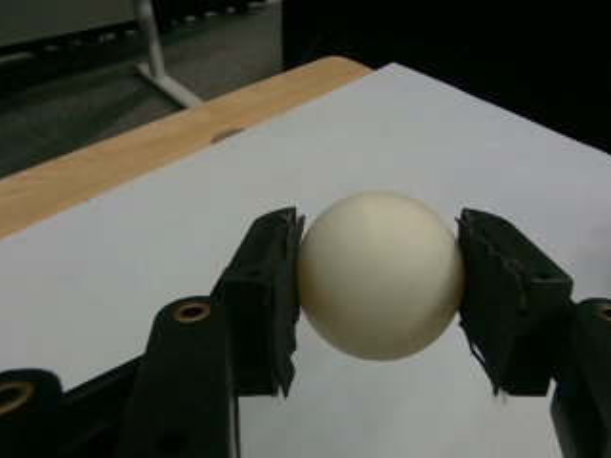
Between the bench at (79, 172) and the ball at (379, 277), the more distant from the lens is the bench.
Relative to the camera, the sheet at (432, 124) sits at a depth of 43.0 centimeters.
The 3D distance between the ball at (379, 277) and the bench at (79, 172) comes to 37.4 centimeters.
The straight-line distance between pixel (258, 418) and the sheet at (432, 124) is 33.9 centimeters.
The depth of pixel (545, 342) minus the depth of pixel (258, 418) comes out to -14.4 centimeters.
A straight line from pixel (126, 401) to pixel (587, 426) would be 7.4 centimeters long.
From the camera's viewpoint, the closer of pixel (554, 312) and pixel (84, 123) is pixel (554, 312).
